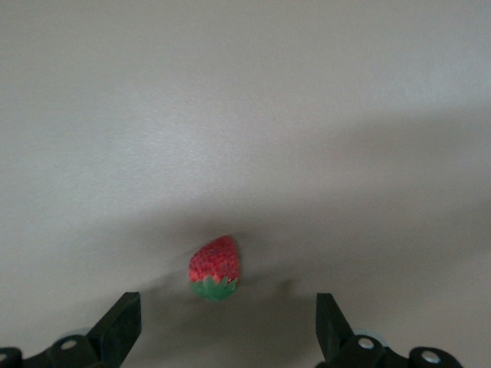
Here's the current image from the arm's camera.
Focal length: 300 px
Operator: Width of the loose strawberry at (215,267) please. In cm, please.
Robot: Roughly 3.1 cm
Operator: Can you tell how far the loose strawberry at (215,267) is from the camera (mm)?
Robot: Roughly 169 mm
